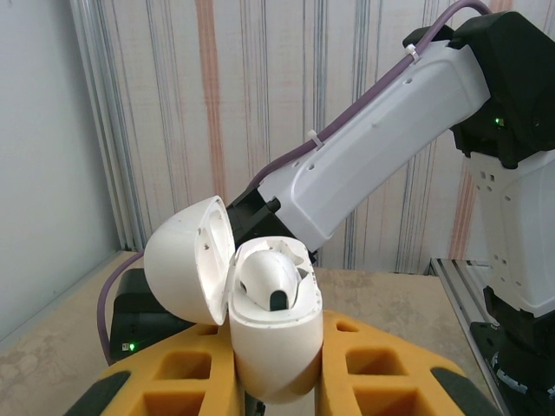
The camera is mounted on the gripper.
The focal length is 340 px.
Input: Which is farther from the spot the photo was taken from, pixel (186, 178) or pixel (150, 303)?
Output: Pixel (186, 178)
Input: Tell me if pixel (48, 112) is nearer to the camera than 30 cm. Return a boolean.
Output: False
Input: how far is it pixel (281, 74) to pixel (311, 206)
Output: Roughly 49.9 cm
